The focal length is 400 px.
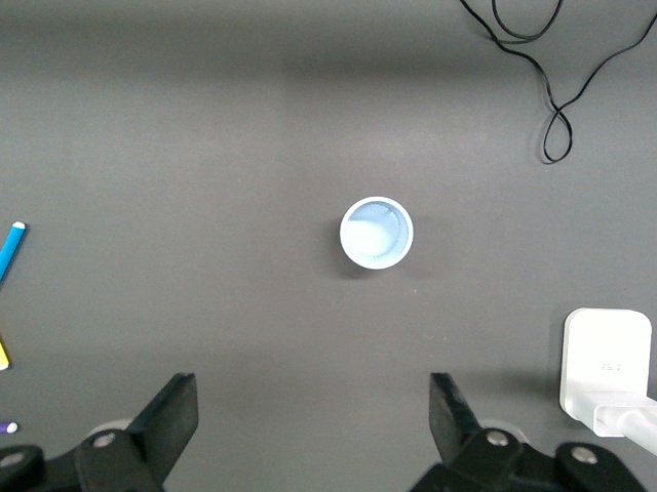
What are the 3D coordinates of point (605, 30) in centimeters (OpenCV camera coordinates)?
(38.8, -30.8, 55.8)

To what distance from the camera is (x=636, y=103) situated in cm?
56.4

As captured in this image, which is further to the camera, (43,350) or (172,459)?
(43,350)

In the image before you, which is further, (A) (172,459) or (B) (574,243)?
(B) (574,243)

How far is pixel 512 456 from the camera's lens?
0.097 meters

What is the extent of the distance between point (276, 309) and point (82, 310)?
30.3 cm

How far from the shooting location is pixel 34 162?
0.596 meters

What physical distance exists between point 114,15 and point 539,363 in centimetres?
81.6

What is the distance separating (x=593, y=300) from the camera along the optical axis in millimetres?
586

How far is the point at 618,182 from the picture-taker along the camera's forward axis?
572 millimetres

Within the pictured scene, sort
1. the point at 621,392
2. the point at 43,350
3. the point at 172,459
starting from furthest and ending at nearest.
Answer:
the point at 43,350 > the point at 621,392 > the point at 172,459

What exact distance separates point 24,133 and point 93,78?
0.449 ft

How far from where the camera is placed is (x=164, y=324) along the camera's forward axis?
60.8cm

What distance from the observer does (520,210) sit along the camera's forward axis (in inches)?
22.83

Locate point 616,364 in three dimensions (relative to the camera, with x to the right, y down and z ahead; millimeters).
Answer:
(417, 171, 574)

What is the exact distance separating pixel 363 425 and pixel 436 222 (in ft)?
1.082

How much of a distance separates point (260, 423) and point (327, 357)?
5.95 inches

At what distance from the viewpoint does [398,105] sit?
0.574 m

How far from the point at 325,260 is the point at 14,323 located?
0.498m

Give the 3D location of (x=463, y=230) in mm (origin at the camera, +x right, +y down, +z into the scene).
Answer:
(195, -26, 584)

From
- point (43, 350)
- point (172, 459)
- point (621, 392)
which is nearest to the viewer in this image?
point (172, 459)

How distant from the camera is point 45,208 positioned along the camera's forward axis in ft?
1.971
